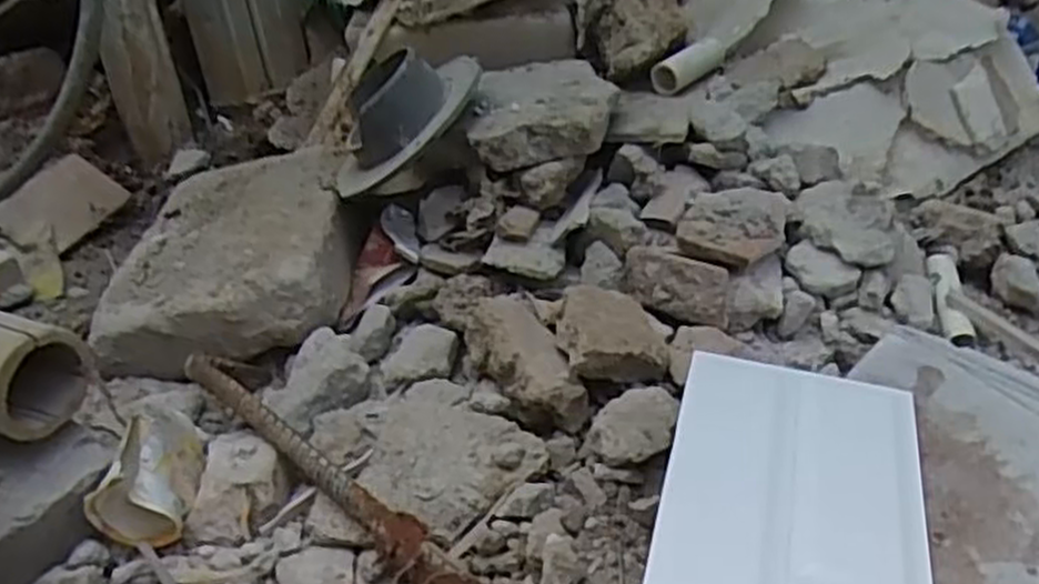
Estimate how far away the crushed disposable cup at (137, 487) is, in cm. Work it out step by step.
Edges: (188, 418), (117, 542)
Physical span ~ 9.7 cm
Span in the image = sqrt((188 - 117)**2 + (542 - 418)**2) = 143 px
Focal length ~ 890 px
Depth = focal length * physical span / span in the image = 890 * 9.7 / 143 = 60.4 cm
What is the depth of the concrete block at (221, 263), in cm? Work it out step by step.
Edges: (90, 321), (356, 244)
Physical span ~ 25.0 cm
Span in the image = sqrt((356 - 90)**2 + (321 - 244)**2) = 277 px
Depth = focal length * physical span / span in the image = 890 * 25.0 / 277 = 80.3 cm
